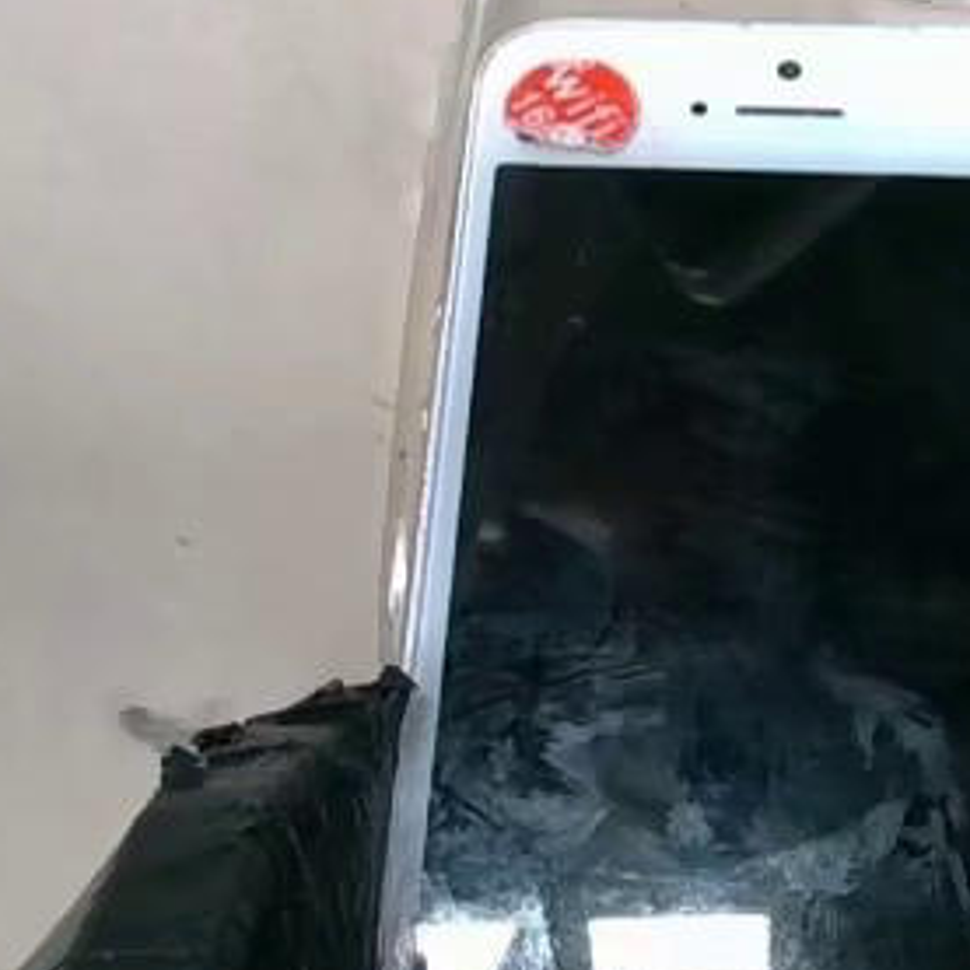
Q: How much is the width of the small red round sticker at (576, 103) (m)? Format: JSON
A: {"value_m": 0.011}
